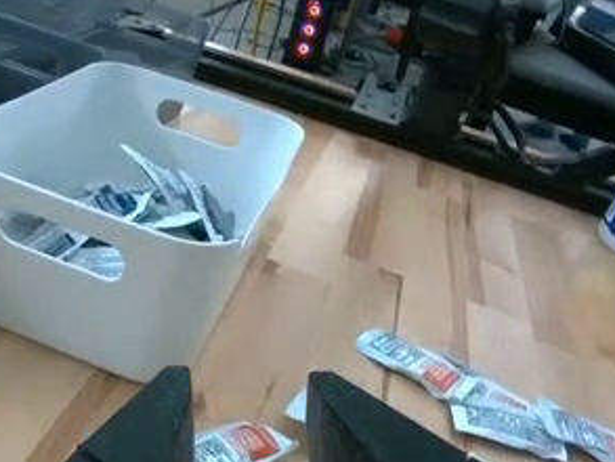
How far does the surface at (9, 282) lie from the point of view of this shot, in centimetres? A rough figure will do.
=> Looking through the camera, the surface at (9, 282) is about 27cm away.
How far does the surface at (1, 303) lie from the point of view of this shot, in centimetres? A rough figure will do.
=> Looking through the camera, the surface at (1, 303) is about 28cm away.
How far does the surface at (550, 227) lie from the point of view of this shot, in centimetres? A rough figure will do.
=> Looking through the camera, the surface at (550, 227) is about 61cm away.
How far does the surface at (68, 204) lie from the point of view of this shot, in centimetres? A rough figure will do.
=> Looking through the camera, the surface at (68, 204) is about 25cm away.
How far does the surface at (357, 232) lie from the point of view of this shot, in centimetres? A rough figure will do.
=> Looking through the camera, the surface at (357, 232) is about 49cm away.
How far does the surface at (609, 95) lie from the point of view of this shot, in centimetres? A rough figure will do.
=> Looking through the camera, the surface at (609, 95) is about 94cm away.
